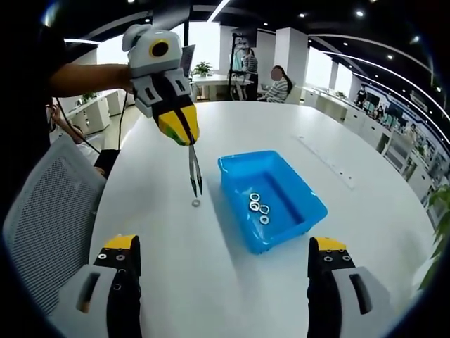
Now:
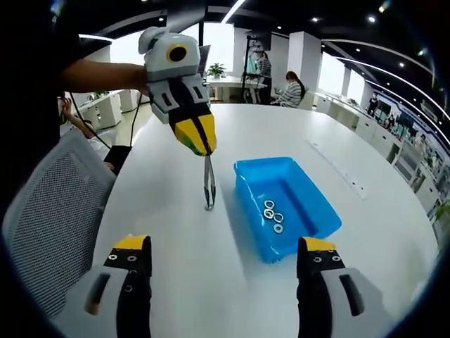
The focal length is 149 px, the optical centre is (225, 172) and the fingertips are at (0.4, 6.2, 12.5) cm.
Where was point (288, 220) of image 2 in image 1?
[274, 211]
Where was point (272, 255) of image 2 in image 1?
[260, 246]
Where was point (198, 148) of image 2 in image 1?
[181, 138]
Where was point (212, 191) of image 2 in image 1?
[199, 181]
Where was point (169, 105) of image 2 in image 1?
[153, 98]
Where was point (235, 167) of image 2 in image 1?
[219, 163]
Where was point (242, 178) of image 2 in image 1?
[227, 173]
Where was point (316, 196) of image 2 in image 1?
[301, 187]
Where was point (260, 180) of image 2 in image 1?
[245, 174]
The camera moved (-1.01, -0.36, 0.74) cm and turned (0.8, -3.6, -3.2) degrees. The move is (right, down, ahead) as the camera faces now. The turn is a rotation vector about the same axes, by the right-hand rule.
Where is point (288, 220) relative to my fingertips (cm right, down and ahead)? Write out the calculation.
In image 1: (274, 211)
Lens distortion: small
With the camera's turn undone = (274, 211) rotated by (-0.8, 3.6, 3.2) degrees = (282, 217)
Shift in x = 282 - 288 = -6 px, too small to triangulate
Estimated depth ~ 22.2 cm
Right of the camera ~ 10.4 cm
Down from the camera ~ 7.9 cm
From the fingertips = (right, down, depth) - fingertips = (10.4, 7.9, 22.2) - (0.4, 6.2, 12.5) = (10.0, 1.7, 9.7) cm
Would closing now pinch that exact spot? no
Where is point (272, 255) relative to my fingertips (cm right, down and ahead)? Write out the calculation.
In image 1: (260, 246)
Lens distortion: too large to triangulate
Estimated depth ~ 14.0 cm
Right of the camera ~ 5.2 cm
Down from the camera ~ 9.1 cm
From the fingertips = (right, down, depth) - fingertips = (5.2, 9.1, 14.0) - (0.4, 6.2, 12.5) = (4.8, 2.9, 1.5) cm
Would closing now pinch that exact spot? no
